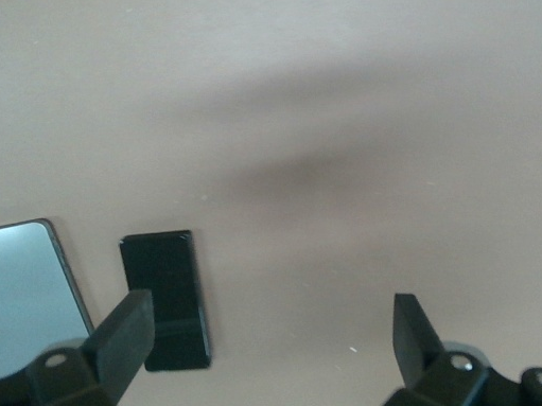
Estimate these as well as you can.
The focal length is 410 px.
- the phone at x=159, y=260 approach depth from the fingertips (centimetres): 24
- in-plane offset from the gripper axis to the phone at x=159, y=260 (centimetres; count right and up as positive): (-13, -8)
